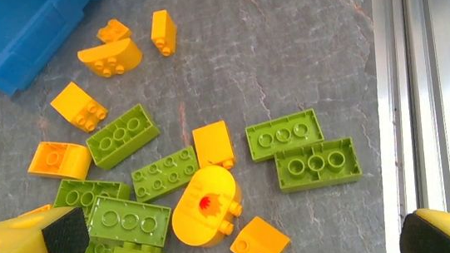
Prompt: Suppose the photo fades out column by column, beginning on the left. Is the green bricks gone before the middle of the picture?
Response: No

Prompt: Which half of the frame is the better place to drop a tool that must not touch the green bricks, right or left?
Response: Left

